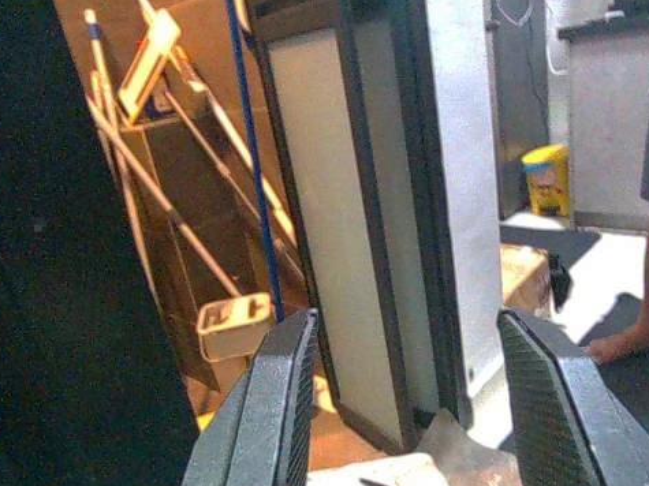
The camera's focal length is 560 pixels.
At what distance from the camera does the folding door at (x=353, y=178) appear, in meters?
Maybe 0.968 m.

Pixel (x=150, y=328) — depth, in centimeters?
Estimated at 43.8 cm.

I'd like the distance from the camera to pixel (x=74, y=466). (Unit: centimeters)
I'd estimate 40.5 cm.

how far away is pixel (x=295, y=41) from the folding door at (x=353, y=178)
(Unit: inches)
That's roughly 10.4 in.

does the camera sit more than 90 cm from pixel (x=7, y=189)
Nope

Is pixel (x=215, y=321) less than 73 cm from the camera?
Nope

